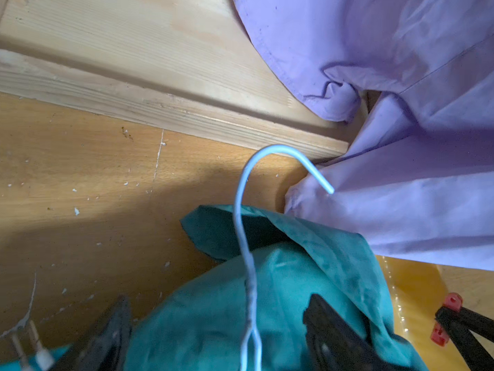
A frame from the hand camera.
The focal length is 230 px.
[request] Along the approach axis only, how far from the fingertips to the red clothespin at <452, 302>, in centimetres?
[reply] approximately 10.9 centimetres
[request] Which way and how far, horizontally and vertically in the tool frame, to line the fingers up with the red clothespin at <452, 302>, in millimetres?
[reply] 268 millimetres to the right, then 148 millimetres down
